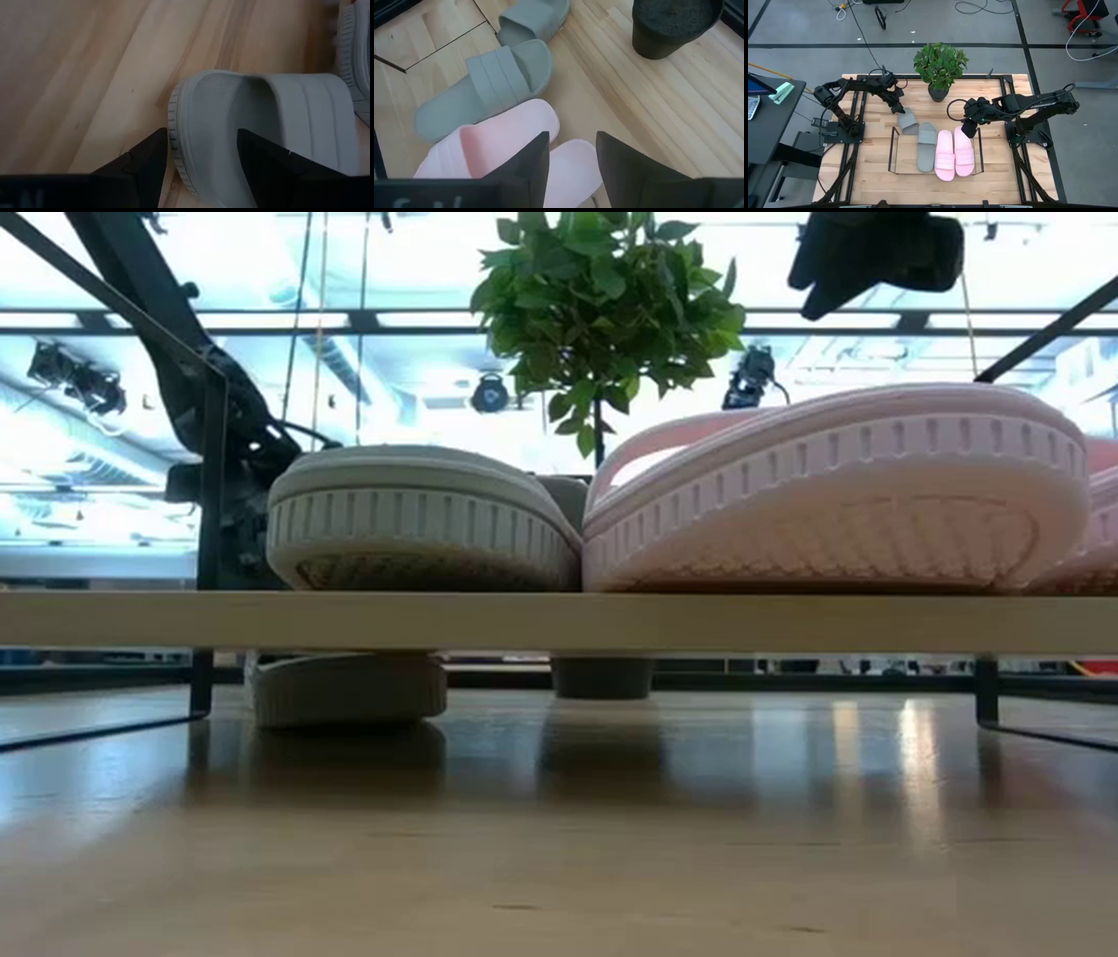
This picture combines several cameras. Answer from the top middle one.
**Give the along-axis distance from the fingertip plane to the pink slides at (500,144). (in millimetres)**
149 mm.

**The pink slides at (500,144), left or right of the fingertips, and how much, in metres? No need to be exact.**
Left: 0.10 m.

